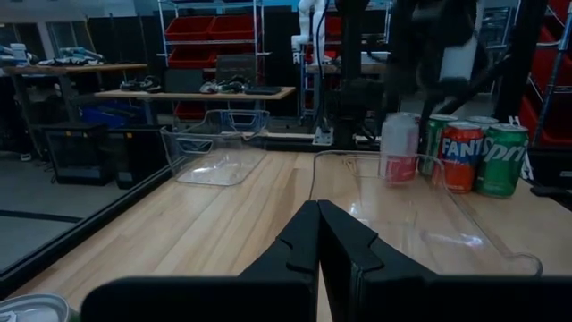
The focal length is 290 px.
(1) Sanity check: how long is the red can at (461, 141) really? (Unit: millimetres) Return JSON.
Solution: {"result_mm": 124}
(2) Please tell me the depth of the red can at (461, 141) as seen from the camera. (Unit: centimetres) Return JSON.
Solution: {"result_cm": 49.3}
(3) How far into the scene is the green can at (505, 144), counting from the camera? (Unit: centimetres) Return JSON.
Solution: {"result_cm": 47.4}
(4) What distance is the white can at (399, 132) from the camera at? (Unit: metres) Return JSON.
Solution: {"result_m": 0.532}
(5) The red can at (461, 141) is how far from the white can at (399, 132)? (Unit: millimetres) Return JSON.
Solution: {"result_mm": 101}
